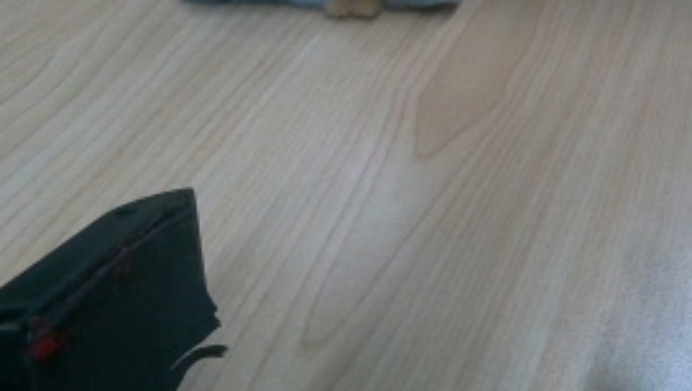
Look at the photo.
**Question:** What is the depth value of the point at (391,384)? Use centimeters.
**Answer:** About 11.6 centimeters

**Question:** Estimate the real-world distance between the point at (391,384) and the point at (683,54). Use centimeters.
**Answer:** About 13.7 centimeters

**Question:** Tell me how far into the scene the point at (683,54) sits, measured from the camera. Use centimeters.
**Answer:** About 16.3 centimeters

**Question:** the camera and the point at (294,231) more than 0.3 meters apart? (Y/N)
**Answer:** N

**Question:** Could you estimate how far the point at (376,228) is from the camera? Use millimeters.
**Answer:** About 140 millimeters

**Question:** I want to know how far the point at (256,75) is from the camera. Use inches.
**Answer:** About 7.1 inches

